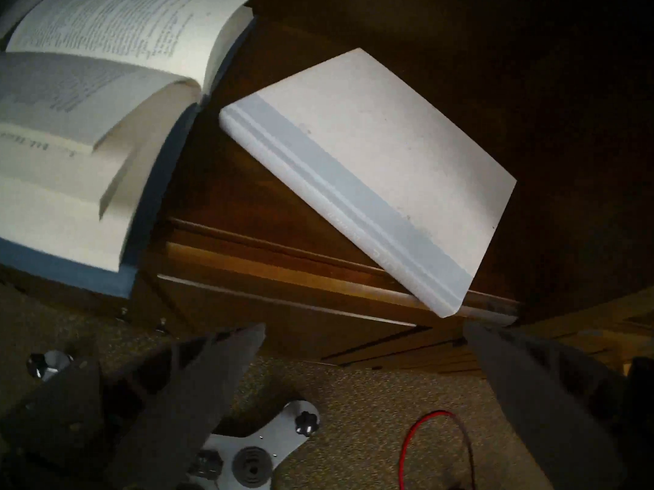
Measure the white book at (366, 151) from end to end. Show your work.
Physical size ~ 23.5 cm
Opposite edges: (283, 80), (484, 252)
Apparent size = sqrt((484 - 283)**2 + (252 - 80)**2) = 265 px
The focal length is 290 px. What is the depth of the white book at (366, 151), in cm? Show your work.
Distance from the camera = focal length * physical size / apparent size = 290 * 23.5 / 265 = 25.7 cm
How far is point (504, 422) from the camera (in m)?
1.039
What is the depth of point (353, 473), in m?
0.807
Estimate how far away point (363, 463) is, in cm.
82.8
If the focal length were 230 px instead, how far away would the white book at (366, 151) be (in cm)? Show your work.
Distance from the camera = focal length * physical size / apparent size = 230 * 23.5 / 265 = 20.4 cm
